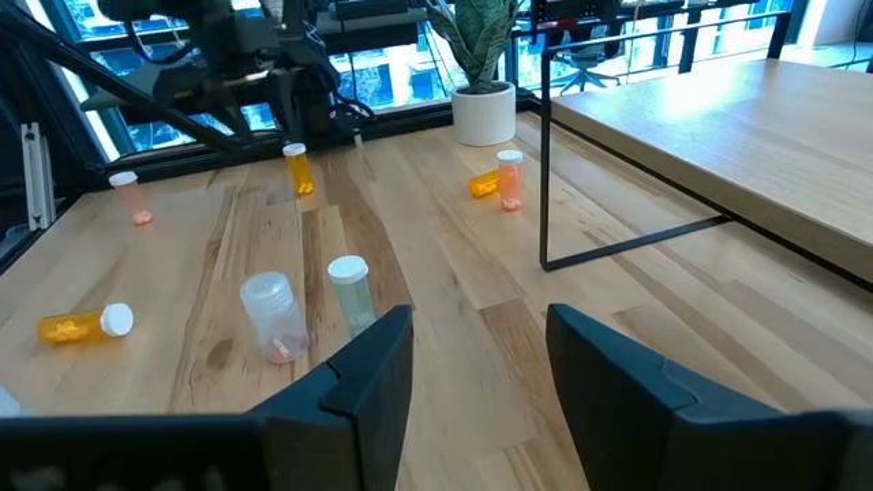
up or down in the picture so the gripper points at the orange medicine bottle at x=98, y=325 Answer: down
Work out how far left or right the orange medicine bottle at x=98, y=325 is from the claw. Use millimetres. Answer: 296 millimeters to the left
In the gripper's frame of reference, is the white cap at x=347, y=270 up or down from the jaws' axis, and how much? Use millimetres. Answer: 71 millimeters down
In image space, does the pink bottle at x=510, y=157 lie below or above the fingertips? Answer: above
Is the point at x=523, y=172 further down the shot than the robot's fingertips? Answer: no
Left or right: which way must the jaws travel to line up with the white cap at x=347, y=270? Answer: left
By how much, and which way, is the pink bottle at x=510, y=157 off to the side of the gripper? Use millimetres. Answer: 56 millimeters to the right
